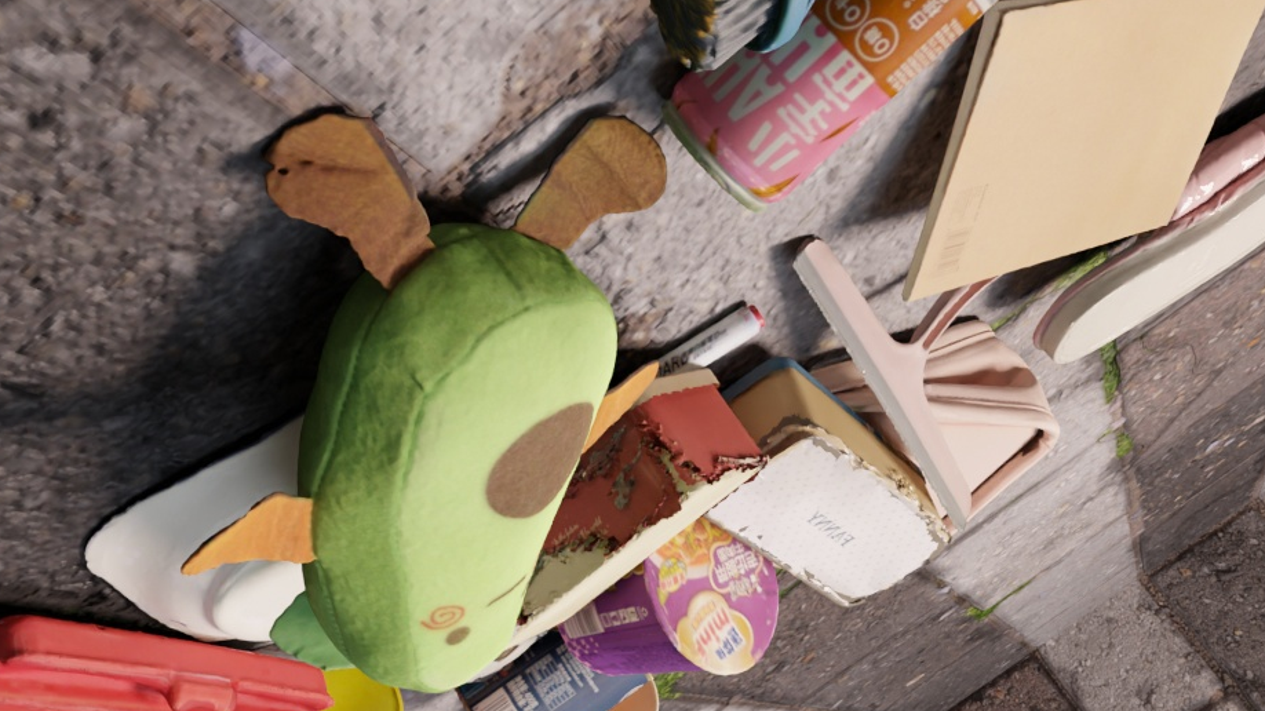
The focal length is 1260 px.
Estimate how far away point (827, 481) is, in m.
0.69
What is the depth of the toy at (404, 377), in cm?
47.2
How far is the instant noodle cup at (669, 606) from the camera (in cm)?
74.4
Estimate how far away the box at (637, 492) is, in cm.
63.2
